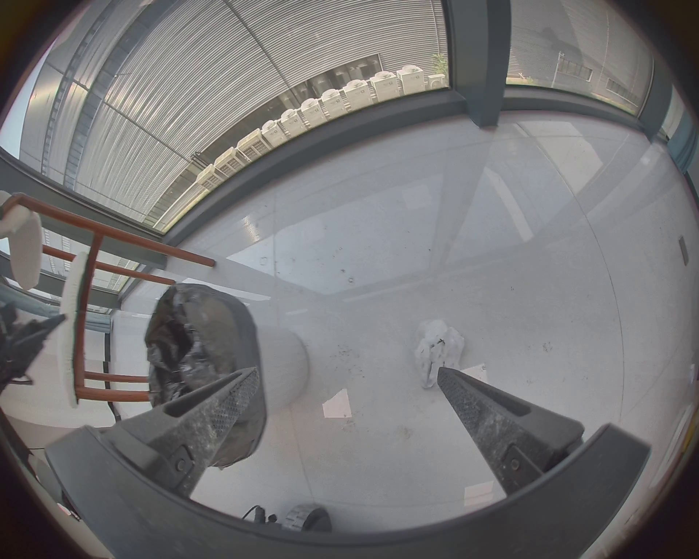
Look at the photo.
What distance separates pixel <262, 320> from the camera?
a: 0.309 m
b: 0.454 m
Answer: b
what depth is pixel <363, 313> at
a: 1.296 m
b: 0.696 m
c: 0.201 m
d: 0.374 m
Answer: d
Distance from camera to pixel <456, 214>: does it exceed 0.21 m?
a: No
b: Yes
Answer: b
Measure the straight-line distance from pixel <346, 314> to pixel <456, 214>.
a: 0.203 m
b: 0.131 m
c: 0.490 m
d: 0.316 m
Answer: d
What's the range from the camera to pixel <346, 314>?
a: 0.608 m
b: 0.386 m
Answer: b
